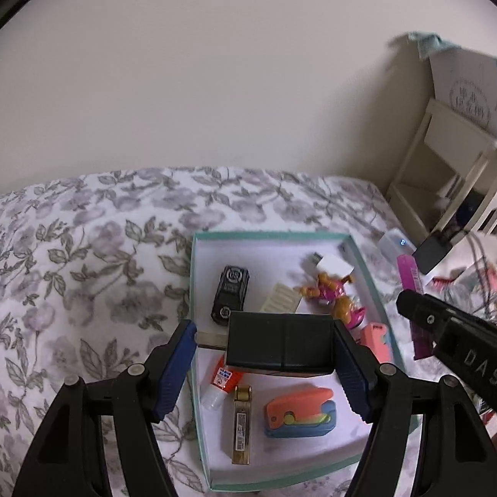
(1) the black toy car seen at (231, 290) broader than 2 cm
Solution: Yes
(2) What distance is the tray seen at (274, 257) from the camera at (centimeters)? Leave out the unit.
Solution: 32.5
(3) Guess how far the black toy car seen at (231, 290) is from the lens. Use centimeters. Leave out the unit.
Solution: 25.1
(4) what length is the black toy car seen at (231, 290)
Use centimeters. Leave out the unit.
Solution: 6.8
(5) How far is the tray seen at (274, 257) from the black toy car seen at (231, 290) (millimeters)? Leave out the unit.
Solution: 97
